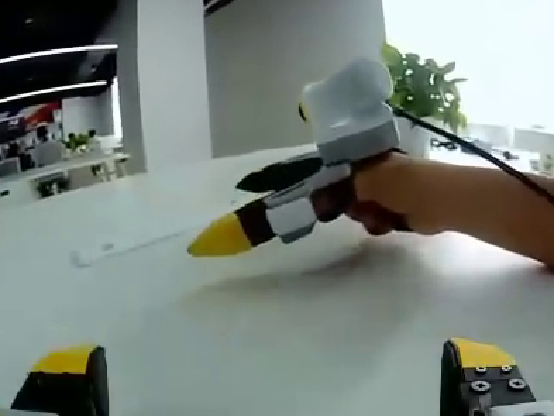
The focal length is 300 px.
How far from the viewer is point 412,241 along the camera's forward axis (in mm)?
290

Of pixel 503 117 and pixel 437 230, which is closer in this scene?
pixel 437 230

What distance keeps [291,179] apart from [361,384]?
0.209 meters

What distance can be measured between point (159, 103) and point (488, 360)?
3323mm

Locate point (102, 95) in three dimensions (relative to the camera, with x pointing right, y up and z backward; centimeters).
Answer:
(-338.3, 221.0, -479.4)

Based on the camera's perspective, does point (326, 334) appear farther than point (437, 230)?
No

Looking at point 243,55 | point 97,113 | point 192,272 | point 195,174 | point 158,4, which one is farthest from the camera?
point 97,113

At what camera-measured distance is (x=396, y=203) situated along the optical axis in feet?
0.735

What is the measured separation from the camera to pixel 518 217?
179mm

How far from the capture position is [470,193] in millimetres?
196

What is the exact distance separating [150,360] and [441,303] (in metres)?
0.200

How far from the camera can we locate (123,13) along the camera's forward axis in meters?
2.646

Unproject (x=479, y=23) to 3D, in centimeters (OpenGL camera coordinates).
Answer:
(162.0, 145.5, -160.6)

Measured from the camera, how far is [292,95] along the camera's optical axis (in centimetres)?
306.1

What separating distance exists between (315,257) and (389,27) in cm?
269.3

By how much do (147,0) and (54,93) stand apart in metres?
3.441

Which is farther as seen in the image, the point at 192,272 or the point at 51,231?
the point at 51,231

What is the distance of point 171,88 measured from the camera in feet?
9.629

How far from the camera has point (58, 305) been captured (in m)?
0.194

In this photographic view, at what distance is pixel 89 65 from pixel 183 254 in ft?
20.299

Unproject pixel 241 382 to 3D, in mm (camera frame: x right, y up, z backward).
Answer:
(-18, -92, -137)

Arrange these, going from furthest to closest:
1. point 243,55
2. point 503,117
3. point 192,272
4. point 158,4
1. point 243,55
2. point 158,4
3. point 503,117
4. point 192,272

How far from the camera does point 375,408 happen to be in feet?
0.374
